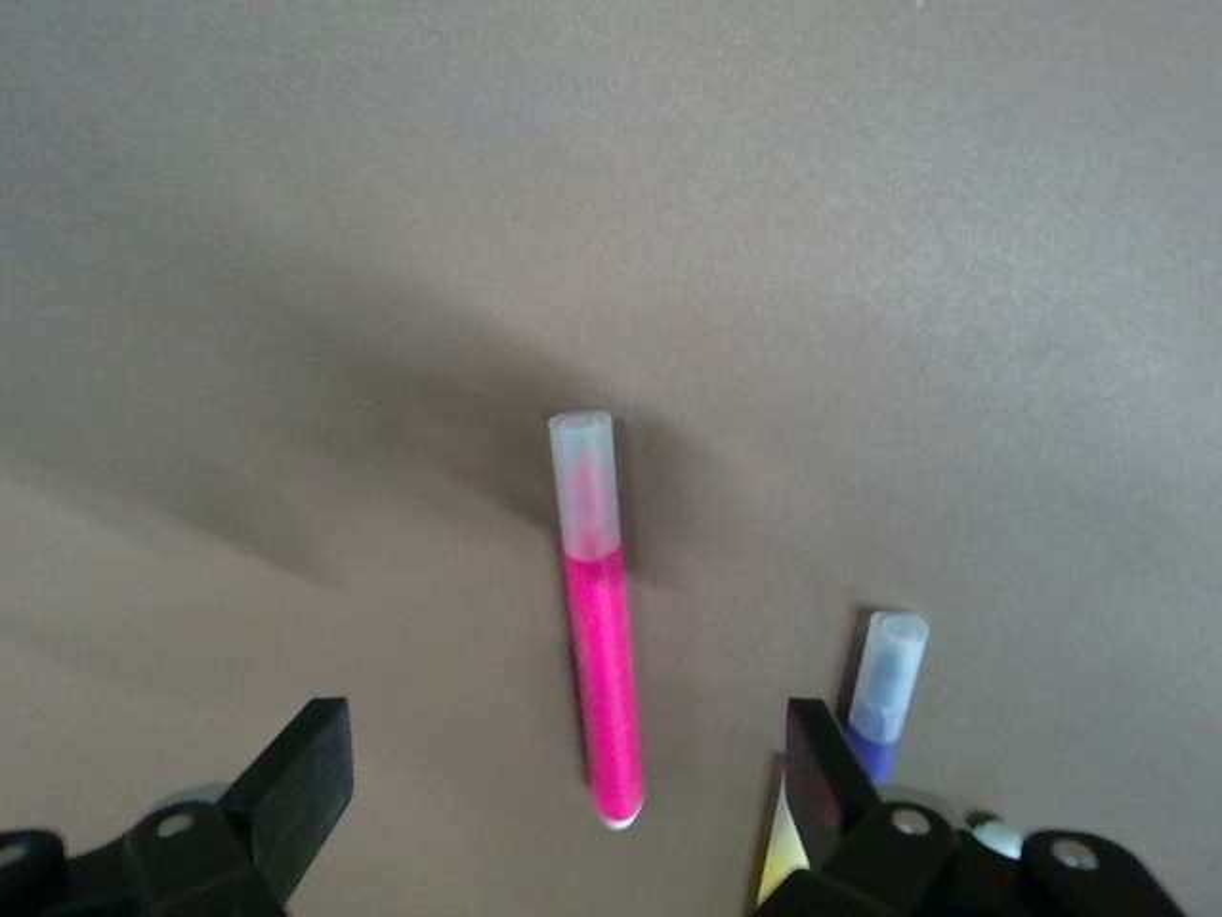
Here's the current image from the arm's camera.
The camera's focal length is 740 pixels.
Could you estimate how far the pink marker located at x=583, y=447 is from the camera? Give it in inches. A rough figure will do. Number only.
7

